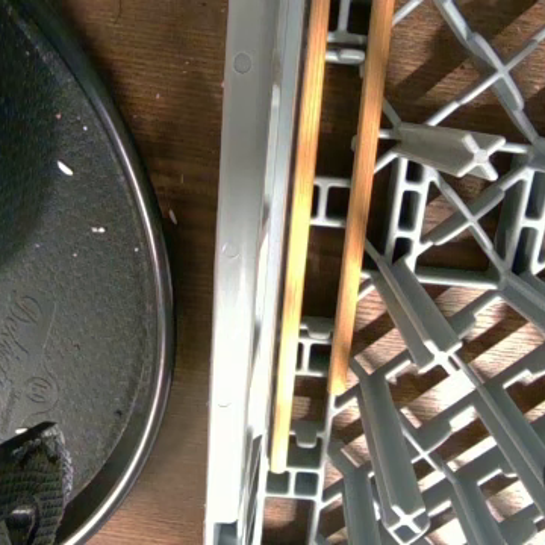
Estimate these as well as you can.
Between the wooden chopstick @ (350, 256) and the round black tray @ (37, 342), my fingertips are closest to the wooden chopstick.
